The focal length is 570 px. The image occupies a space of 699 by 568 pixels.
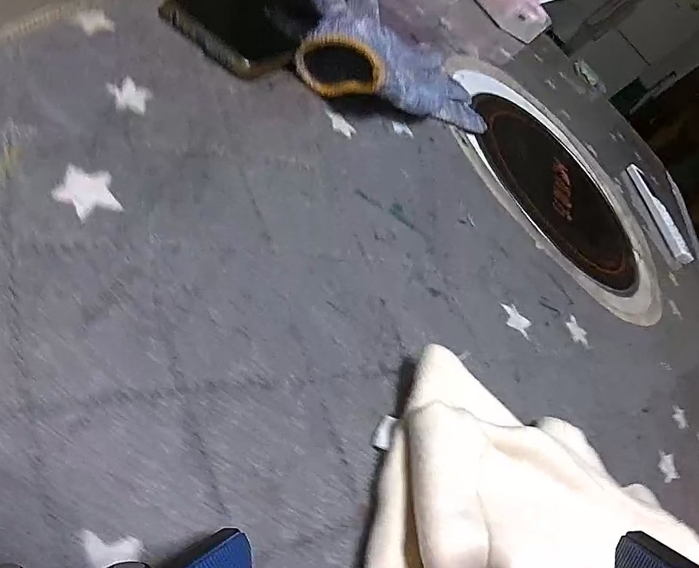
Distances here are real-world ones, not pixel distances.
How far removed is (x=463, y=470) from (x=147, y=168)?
170 millimetres

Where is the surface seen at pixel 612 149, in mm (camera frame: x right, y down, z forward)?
(371, -210, 751)

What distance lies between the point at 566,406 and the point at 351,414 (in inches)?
6.01

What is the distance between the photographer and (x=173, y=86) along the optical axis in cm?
25.8

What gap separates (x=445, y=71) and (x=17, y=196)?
0.403 metres

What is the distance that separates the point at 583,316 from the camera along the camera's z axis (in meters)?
0.377

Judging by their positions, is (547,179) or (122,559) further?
(547,179)

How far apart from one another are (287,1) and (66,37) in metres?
0.172

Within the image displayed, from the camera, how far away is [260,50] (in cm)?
30.2

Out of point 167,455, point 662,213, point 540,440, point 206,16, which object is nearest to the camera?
point 167,455

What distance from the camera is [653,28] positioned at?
3671 millimetres

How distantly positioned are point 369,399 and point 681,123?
2.784 metres

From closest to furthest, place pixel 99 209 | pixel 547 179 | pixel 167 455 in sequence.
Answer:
1. pixel 167 455
2. pixel 99 209
3. pixel 547 179

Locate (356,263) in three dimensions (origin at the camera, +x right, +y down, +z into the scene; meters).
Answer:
(0.003, -0.009, 0.259)

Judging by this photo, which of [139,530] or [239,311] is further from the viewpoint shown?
[239,311]

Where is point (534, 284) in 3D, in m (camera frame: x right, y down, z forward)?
(0.119, -0.002, 0.354)

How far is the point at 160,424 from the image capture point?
0.538 ft

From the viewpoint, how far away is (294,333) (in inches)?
8.49

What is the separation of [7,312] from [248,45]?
0.674ft

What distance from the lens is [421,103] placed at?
0.357m

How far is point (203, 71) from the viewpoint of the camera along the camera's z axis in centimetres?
27.8

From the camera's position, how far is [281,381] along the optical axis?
19.9cm

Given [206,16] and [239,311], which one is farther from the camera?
[206,16]
